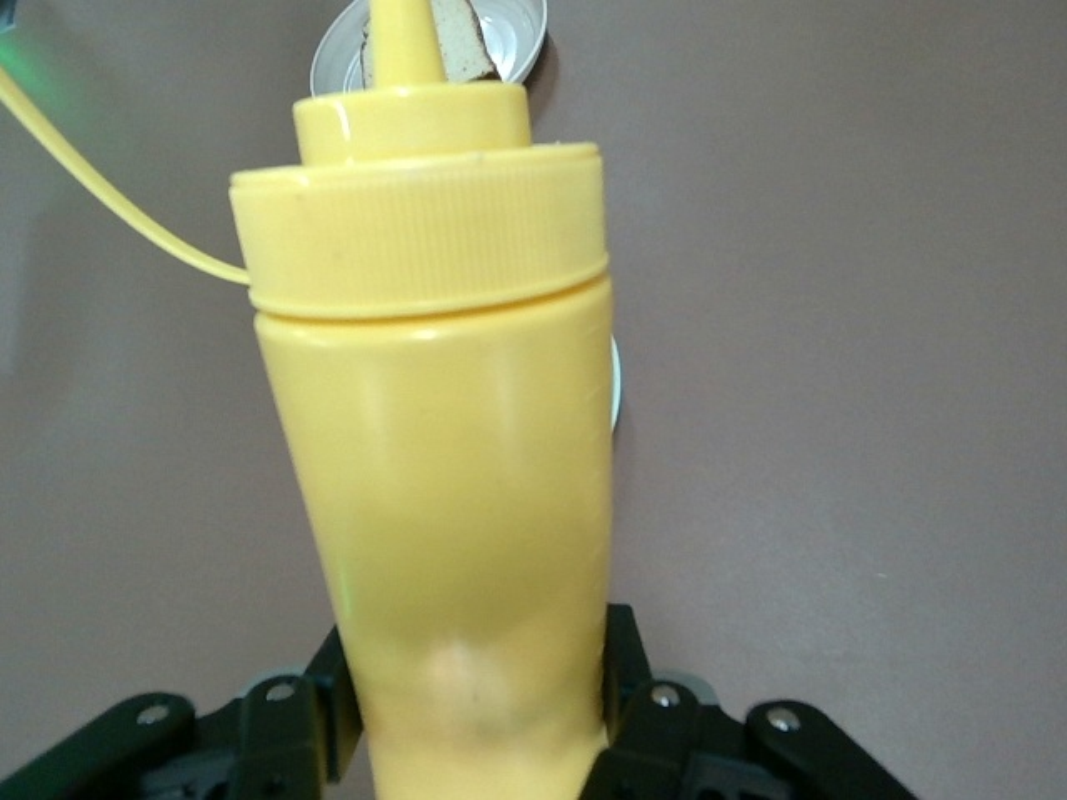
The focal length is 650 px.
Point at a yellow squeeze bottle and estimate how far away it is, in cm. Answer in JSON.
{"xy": [427, 259], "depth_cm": 7.3}
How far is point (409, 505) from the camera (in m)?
0.085
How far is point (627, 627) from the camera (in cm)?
14.2
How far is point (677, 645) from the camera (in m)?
0.315
